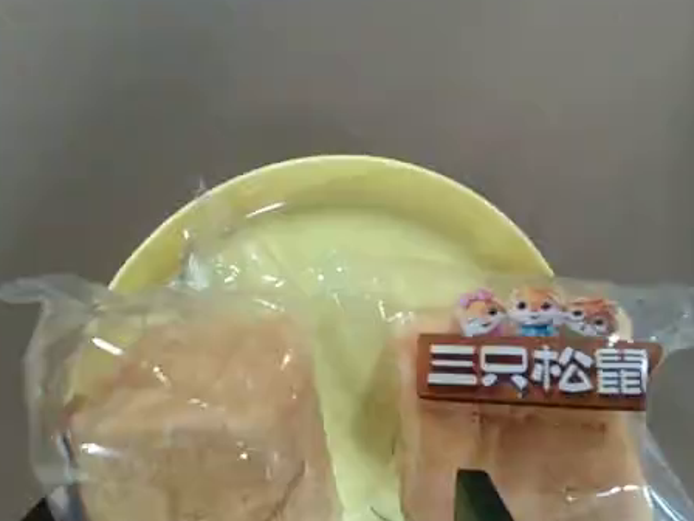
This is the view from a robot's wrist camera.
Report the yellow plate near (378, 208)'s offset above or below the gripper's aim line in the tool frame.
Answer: up by 6.9 cm
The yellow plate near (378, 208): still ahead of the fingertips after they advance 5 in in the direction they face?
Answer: no
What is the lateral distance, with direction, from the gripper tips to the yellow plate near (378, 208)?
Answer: right by 3.0 cm
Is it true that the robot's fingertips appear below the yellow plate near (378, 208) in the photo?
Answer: yes
